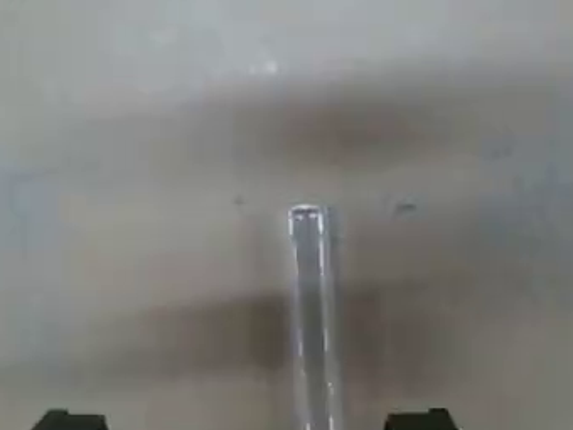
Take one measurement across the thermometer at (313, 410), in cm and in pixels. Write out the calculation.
True size ≈ 1.8 cm
Edge pixels: (298, 412), (343, 409)
Size in pixels = √((343 - 298)² + (412 - 409)²) = 45 px
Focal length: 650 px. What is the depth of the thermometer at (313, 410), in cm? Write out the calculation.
Depth = focal length · true size / size in pixels = 650 · 1.8 / 45 = 26.0 cm
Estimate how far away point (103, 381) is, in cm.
26.0
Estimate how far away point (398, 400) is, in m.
0.256
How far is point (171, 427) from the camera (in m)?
0.263
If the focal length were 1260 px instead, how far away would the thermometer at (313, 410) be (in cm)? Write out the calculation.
Depth = focal length · true size / size in pixels = 1260 · 1.8 / 45 = 50.4 cm
